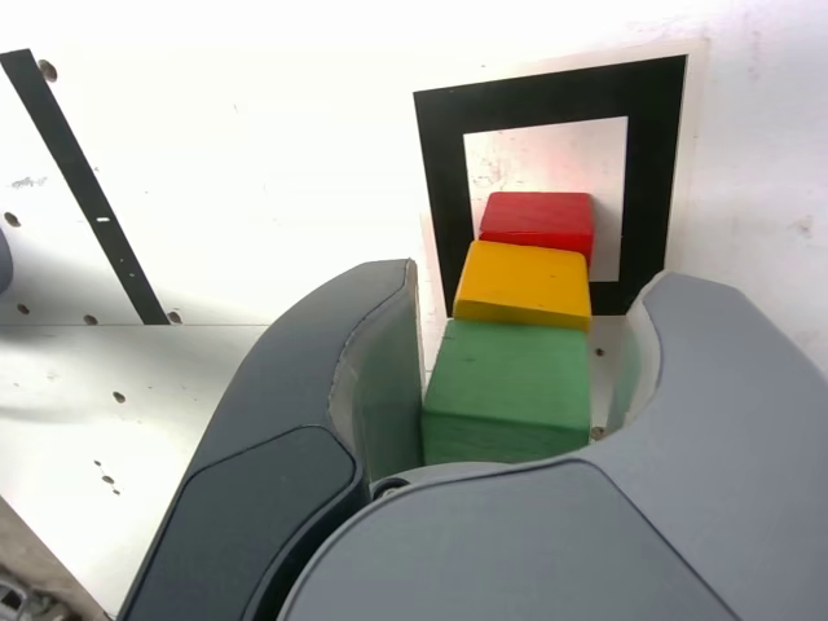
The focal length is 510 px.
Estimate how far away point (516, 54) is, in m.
0.182
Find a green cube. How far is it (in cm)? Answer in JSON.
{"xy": [507, 397], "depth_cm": 12.4}
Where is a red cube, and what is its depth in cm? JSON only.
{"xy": [522, 219], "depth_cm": 18.7}
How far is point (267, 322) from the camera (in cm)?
28.2
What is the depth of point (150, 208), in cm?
25.8
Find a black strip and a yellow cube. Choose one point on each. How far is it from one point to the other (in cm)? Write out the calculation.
Black strip: pixel (42, 117), depth ≈ 24.2 cm
Yellow cube: pixel (531, 285), depth ≈ 15.5 cm
Gap across the image ≈ 23.2 cm
Depth gap = 24.2 − 15.5 = 8.7 cm
Total distance = √(gap across the image² + depth gap²) = √(23.2² + 8.7²) = 24.8 cm
